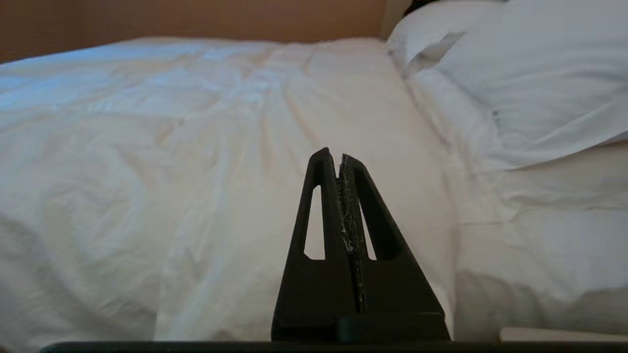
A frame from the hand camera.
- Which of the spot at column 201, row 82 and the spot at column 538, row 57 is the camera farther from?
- Between the spot at column 201, row 82 and the spot at column 538, row 57, the one lying at greater depth is the spot at column 201, row 82.
